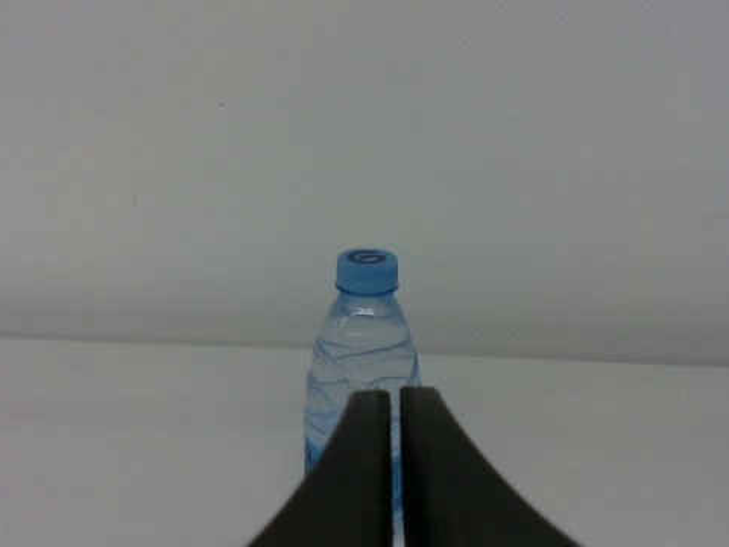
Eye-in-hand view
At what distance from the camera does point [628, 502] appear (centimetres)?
In this image, the depth of point [628, 502] is roughly 42.4 cm.
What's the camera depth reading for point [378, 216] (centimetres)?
In this image, the depth of point [378, 216] is roughly 61.2 cm.
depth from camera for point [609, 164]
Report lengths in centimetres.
The camera is separated from point [609, 164] by 58.9 cm.
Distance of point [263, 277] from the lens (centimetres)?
From the lens, point [263, 277] is about 63.8 cm away.
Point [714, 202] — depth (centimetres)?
The camera is separated from point [714, 202] by 59.8 cm.
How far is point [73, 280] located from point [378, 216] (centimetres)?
The distance from point [73, 280] to point [378, 216] is 29.5 cm.
